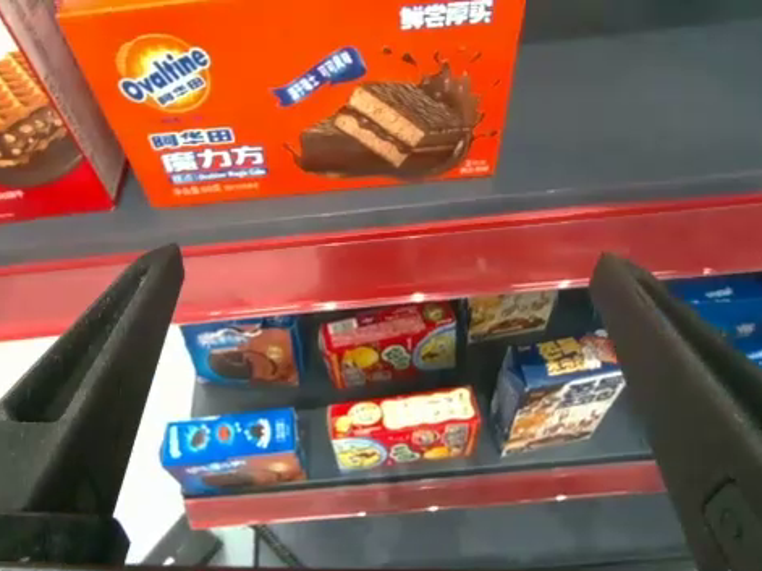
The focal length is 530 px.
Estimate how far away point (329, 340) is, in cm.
60.7
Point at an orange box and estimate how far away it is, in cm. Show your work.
Pixel: (270, 97)
Edge pixels: (101, 102), (507, 102)
Apparent size = 507 - 101 = 406 px
True size ≈ 17.2 cm
Distance from the camera = focal length * true size / apparent size = 530 * 17.2 / 406 = 22.5 cm
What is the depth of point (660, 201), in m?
0.254
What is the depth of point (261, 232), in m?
0.264
